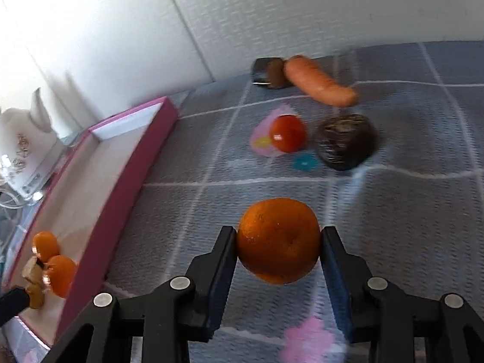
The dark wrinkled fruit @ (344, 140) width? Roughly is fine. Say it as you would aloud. Four centimetres.
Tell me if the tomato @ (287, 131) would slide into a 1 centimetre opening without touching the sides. No.
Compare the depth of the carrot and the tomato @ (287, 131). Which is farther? The carrot.
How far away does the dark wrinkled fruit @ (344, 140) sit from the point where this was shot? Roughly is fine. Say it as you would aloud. Sixteen centimetres.
